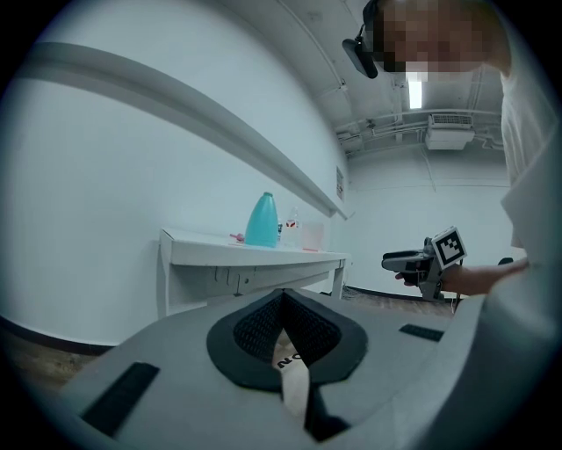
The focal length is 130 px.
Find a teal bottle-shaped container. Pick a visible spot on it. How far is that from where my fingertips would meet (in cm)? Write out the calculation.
Where the fingertips would meet: pixel (289, 285), depth ≈ 11.0 cm
Teal bottle-shaped container: pixel (262, 230), depth ≈ 30.3 cm
Ahead = object depth - fingertip depth = 30.3 - 11.0 = 19.3 cm
Right of the fingertips ≈ -5.1 cm
Down from the fingertips ≈ -3.9 cm
Total distance = √(ahead² + right² + down²) = √(19.3² + (-5.1)² + (-3.9)²) = 20.3 cm
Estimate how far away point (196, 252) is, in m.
0.121
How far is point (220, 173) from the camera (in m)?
0.779
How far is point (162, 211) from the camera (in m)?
0.534
